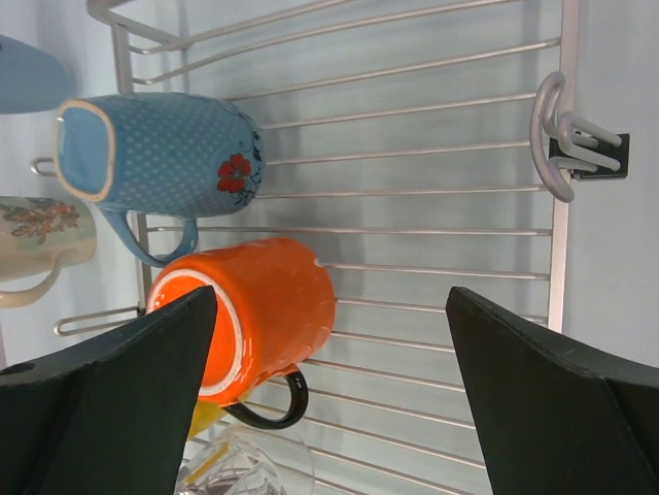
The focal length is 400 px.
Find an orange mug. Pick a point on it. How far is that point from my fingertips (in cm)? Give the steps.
Where the fingertips would meet: at (330, 295), depth ~ 14.9 cm
Orange mug: at (271, 284), depth ~ 22.3 cm
Forward = object depth - fingertip depth = 22.3 - 14.9 = 7.4 cm
Right of the fingertips ~ -3.4 cm
Down from the fingertips ~ 0.2 cm
Distance = sqrt(forward**2 + right**2 + down**2) = sqrt(7.4**2 + (-3.4)**2 + 0.2**2) = 8.1 cm
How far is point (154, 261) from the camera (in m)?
0.270
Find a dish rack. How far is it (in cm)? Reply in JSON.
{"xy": [392, 108], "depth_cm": 27.9}
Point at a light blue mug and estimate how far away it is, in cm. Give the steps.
Position in the image: (179, 155)
Edges: (100, 97), (221, 215)
Size in the image = sqrt((221 - 100)**2 + (215 - 97)**2) = 169 px
Physical size ~ 9.9 cm
Distance = focal length * physical size / size in the image = 400 * 9.9 / 169 = 23.4 cm
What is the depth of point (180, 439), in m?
0.116
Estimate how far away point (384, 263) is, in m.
0.297
